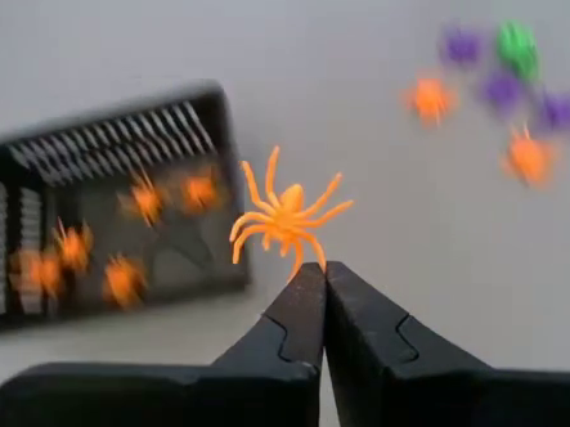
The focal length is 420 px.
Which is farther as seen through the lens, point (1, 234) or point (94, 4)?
point (94, 4)

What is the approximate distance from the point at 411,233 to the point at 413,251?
1.0 cm

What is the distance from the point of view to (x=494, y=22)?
0.27 meters

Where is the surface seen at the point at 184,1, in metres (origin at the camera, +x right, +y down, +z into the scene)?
(-0.073, -0.155, 0.299)

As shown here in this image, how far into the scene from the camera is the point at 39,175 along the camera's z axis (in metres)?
0.26

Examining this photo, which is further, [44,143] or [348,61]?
[348,61]

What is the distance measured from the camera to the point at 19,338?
0.26 m

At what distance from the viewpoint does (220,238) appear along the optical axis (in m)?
0.25

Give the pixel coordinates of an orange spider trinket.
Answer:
(286, 218)

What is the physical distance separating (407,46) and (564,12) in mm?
96

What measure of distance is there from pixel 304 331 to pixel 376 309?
0.64 inches

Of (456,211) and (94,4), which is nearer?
(456,211)

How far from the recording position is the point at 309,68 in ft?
0.90

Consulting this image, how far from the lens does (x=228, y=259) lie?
0.25m

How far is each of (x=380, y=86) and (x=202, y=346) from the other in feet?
0.63

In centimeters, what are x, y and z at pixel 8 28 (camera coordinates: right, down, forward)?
(-21.8, -14.6, 31.6)

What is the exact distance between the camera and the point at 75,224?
26.5 cm

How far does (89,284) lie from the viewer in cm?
25.5
